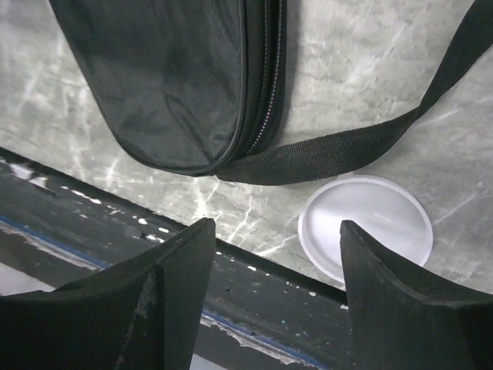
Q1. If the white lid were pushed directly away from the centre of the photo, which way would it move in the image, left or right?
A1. Right.

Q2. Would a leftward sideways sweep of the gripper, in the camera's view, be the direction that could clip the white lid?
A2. No.

